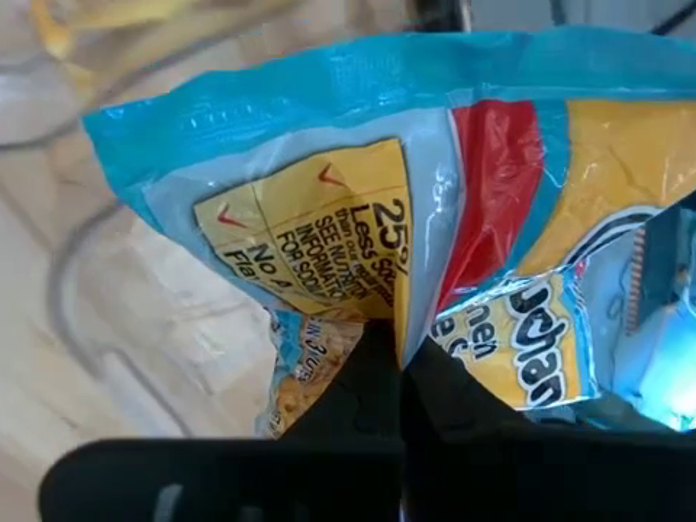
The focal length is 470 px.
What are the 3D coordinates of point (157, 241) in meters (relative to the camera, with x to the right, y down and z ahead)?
(-0.103, -0.011, 0.249)

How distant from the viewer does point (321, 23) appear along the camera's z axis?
260mm

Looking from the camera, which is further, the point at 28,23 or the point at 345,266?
the point at 28,23

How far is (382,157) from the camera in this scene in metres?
0.075

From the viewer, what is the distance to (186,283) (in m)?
0.269

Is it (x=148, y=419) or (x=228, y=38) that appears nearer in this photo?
(x=228, y=38)

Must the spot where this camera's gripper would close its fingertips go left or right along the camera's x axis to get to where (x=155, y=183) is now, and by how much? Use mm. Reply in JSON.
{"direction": "left", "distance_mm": 39}

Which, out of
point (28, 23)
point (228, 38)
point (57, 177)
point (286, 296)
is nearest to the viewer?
point (286, 296)

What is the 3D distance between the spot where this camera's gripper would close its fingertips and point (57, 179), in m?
0.182

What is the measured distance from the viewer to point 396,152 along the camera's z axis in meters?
0.075

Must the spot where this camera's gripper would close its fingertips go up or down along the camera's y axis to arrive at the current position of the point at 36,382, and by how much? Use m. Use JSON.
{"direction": "down", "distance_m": 0.044}

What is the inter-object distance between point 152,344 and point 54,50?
0.159 m

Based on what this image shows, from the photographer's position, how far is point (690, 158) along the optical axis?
0.083 meters

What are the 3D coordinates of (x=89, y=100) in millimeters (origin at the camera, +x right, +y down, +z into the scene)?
(-117, -72, 206)

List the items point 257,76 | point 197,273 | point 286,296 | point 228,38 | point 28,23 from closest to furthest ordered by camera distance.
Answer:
point 257,76
point 286,296
point 28,23
point 228,38
point 197,273

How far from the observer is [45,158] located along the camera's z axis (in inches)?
8.01

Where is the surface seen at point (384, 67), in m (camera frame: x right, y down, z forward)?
(0.006, -0.030, 0.073)

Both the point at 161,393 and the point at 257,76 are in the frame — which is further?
the point at 161,393

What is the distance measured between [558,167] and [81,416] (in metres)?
0.278

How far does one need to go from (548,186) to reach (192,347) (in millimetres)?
251

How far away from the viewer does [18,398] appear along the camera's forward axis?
23.3cm

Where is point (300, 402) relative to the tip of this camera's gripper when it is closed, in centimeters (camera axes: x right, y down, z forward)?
(-1.9, 1.6, 0.6)

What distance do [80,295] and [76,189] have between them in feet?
0.182

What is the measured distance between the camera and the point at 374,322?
0.103 m

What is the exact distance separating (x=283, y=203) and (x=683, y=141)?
2.77 inches

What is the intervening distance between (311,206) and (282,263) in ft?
0.046

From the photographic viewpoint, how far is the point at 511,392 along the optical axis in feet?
0.393
